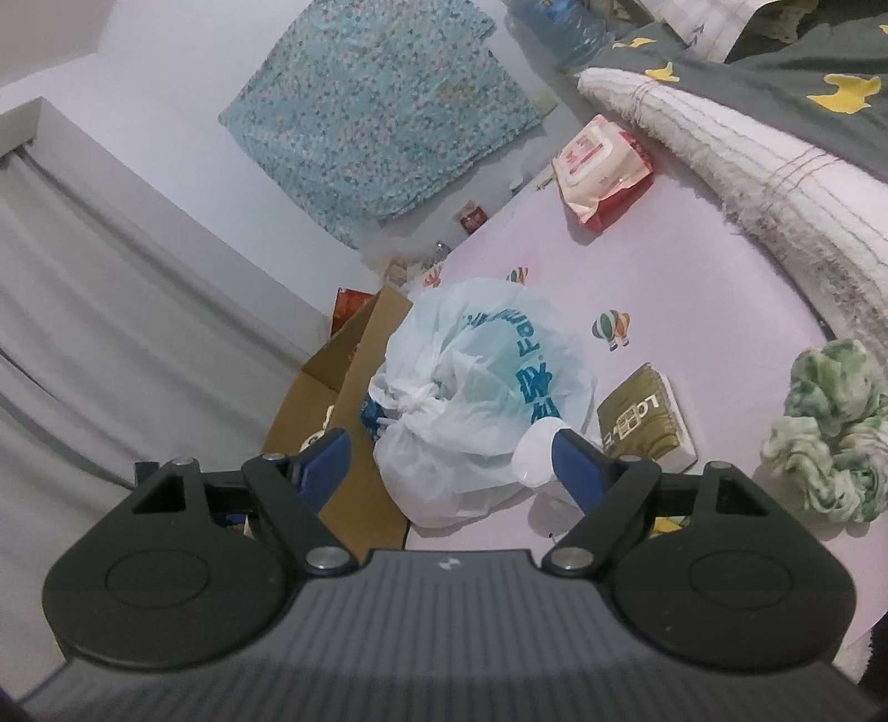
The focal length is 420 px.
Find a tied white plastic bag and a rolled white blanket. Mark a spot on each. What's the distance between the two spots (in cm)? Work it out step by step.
Tied white plastic bag: at (472, 400), depth ≈ 31.6 cm
Rolled white blanket: at (749, 173), depth ≈ 22.4 cm
Offset in the image plane ≈ 25.8 cm
Depth offset = 31.6 − 22.4 = 9.2 cm
Distance = √(offset in the image plane² + depth offset²) = √(25.8² + 9.2²) = 27.4 cm
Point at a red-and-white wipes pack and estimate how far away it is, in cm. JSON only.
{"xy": [605, 161], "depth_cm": 42.8}
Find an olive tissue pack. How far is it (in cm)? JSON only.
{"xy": [647, 416], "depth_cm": 22.6}
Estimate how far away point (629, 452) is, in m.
0.225
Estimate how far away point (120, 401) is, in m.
1.217
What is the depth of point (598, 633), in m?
0.040
